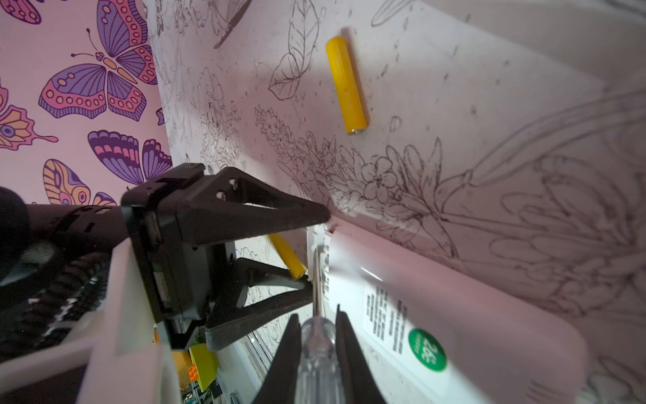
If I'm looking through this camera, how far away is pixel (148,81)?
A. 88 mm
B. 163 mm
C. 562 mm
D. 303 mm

C.

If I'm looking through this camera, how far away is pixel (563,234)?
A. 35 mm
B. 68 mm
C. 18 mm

B.

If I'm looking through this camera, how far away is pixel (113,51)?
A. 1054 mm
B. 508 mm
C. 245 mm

B.

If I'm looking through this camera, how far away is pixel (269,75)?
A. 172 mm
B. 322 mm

A.

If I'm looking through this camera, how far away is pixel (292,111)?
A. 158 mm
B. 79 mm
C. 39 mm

A.

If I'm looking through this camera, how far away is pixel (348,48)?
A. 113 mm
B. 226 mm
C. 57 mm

A.

